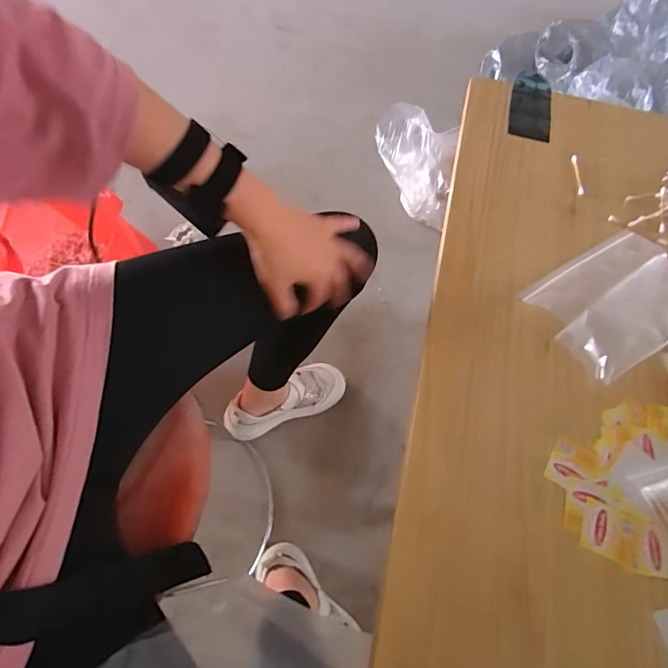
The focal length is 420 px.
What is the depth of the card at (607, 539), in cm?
35.3
